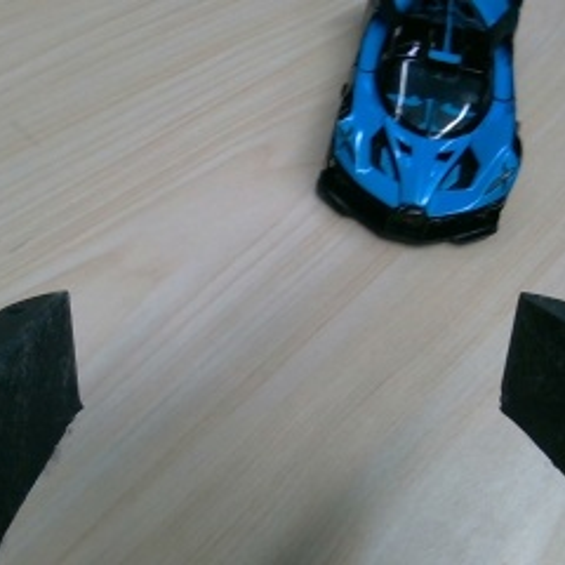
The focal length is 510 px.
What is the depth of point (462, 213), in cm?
17.4
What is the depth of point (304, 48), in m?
0.244
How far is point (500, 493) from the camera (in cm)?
13.8
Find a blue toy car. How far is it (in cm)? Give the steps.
Position in the image: (420, 173)
Edge pixels: (337, 121), (514, 121)
Size in pixels = 514 - 337 = 177 px
Real size ≈ 6.4 cm
Depth = focal length * real size / size in pixels = 510 * 6.4 / 177 = 18.4 cm
